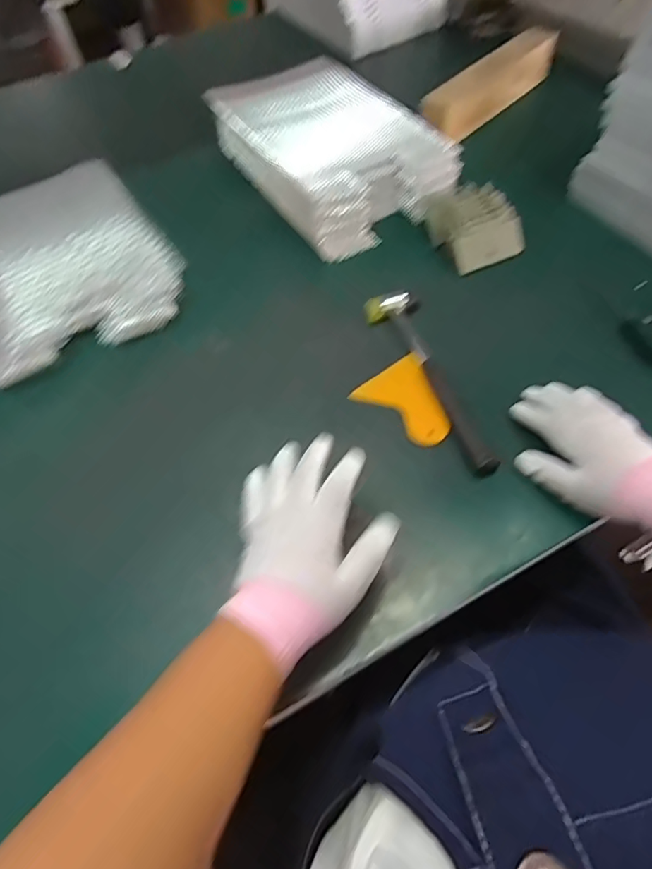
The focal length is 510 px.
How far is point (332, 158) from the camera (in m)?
0.69
